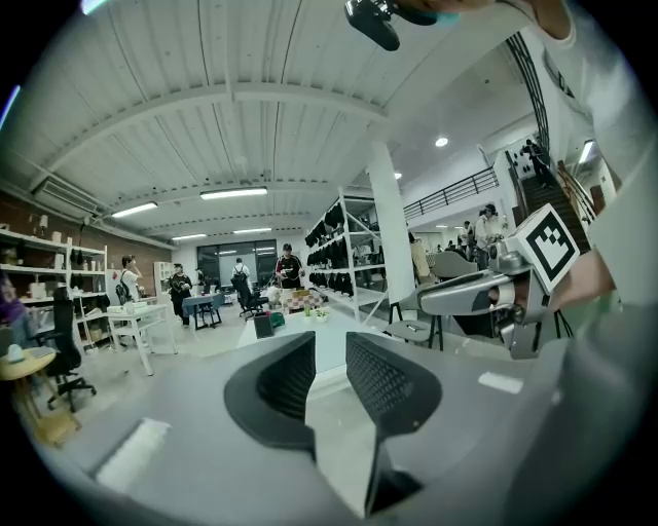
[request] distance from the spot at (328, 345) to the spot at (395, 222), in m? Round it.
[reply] 1.5
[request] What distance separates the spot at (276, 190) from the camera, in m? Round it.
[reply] 2.8
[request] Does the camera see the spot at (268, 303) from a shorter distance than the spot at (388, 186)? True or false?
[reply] False.
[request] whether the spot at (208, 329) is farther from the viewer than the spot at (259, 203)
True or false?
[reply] False.
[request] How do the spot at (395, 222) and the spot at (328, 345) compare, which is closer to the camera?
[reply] spot at (328, 345)
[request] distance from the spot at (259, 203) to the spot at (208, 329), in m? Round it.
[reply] 3.2
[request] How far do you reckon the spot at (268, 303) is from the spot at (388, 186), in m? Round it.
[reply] 4.2
